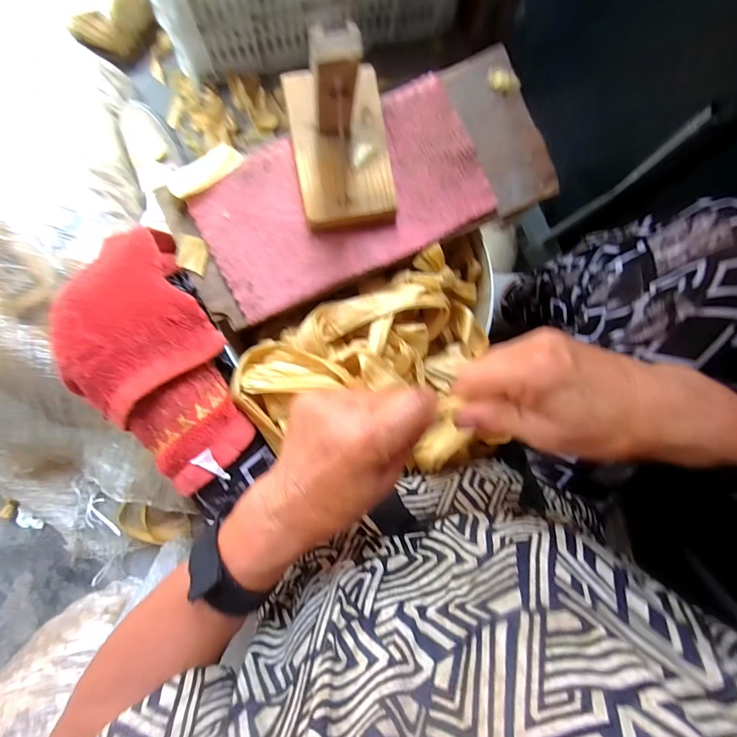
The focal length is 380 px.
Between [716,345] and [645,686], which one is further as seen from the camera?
[716,345]

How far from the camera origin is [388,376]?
366mm

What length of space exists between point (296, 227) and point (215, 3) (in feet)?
1.534

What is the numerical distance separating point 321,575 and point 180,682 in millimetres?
102

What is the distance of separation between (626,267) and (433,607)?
33.8cm

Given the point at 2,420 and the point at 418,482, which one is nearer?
the point at 418,482

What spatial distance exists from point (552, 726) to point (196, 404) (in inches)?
12.39

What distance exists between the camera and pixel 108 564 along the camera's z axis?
0.647m

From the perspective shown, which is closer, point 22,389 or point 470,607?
point 470,607

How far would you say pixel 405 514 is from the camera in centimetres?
31.8

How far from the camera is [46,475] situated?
618mm

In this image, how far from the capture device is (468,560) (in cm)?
25.2

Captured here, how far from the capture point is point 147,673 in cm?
22.2

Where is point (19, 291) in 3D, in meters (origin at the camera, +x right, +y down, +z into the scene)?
(-0.463, -0.101, 0.502)

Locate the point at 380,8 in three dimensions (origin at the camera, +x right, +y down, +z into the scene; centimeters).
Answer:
(2.1, -60.7, 65.3)

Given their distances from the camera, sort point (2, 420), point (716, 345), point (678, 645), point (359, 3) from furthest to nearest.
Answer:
point (359, 3) > point (2, 420) > point (716, 345) > point (678, 645)

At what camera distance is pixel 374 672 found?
194mm

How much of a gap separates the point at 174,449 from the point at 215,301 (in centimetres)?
14.6

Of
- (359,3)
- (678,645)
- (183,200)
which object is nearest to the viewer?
(678,645)

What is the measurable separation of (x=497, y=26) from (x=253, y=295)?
0.673 metres

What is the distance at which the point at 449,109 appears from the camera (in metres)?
0.393

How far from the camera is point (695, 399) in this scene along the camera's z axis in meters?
0.200

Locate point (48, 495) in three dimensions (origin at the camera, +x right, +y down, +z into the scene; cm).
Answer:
(-53.5, 21.4, 62.7)
